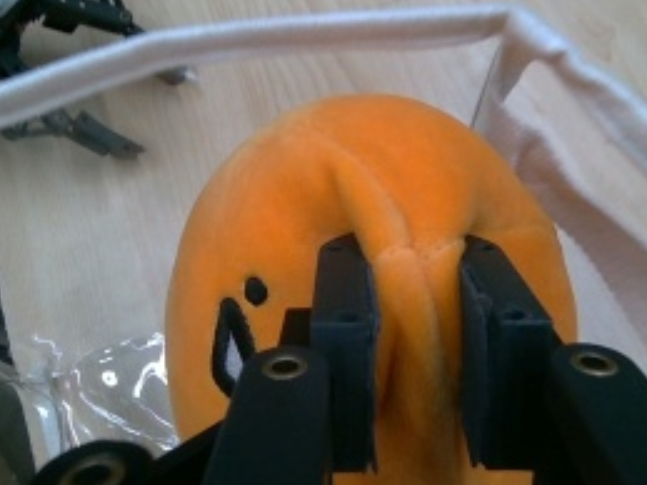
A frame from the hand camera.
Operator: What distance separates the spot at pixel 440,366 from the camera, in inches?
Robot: 3.5in
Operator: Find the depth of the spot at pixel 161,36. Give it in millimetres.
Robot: 360mm
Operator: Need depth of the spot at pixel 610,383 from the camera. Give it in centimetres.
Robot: 6.4cm
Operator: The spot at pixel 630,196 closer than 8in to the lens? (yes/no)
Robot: no
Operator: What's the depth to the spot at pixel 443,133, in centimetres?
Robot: 11.8cm
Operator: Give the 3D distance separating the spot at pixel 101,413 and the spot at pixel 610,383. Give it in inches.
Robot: 11.8in
